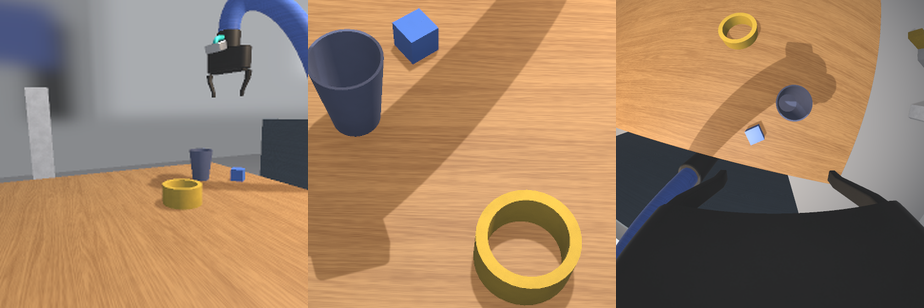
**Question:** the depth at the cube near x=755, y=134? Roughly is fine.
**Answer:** approx. 14 inches

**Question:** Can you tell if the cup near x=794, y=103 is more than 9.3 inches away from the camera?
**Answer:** yes

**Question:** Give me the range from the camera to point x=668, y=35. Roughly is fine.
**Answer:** approx. 11 inches

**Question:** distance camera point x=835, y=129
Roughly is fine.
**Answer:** approx. 16 inches

